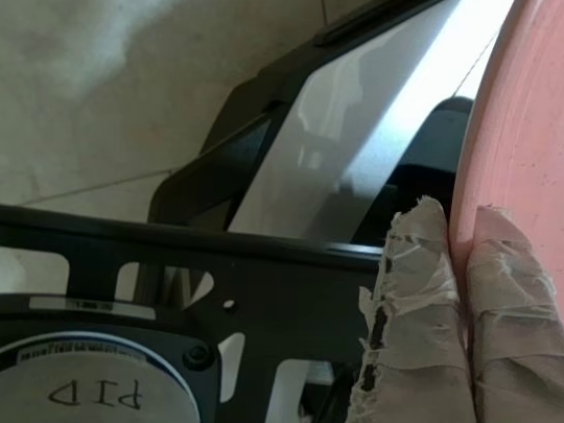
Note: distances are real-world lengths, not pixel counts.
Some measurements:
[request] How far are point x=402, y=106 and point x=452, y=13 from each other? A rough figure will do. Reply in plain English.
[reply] Estimated: 3 in.
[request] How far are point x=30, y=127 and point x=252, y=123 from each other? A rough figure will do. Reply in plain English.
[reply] Estimated: 11 in.
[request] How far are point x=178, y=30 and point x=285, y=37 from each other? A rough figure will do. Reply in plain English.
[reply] Estimated: 4 in.
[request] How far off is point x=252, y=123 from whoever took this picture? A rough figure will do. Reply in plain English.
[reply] Estimated at 19 in.
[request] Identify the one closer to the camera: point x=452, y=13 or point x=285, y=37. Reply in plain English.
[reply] It looks like point x=452, y=13 is nearer.
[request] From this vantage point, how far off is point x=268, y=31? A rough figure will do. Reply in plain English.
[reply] Looks like 26 in.
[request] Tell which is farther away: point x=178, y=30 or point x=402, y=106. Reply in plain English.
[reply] Point x=178, y=30 is further.
